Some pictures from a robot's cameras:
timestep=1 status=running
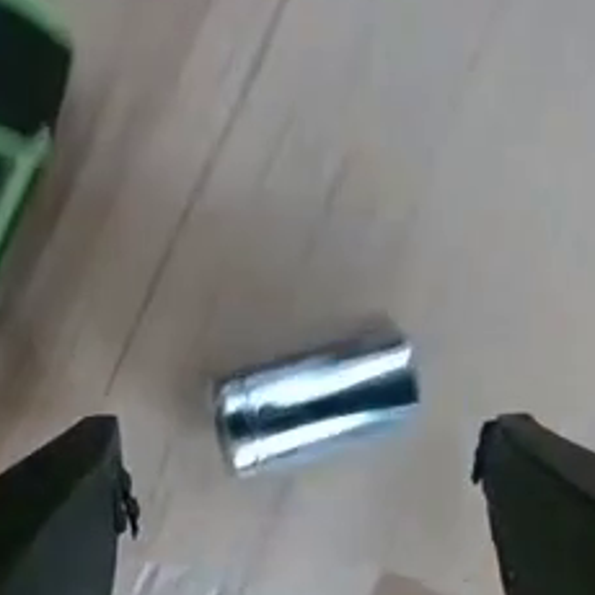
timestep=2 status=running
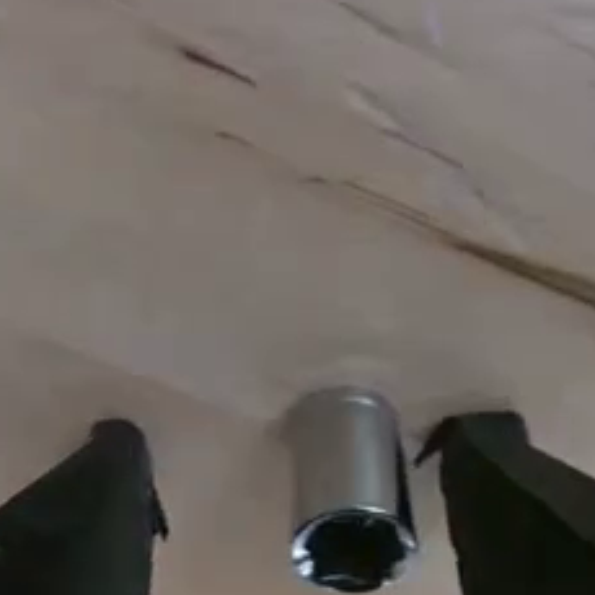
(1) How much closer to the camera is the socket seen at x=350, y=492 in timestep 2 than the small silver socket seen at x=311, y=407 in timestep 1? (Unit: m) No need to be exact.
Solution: 0.03 meters
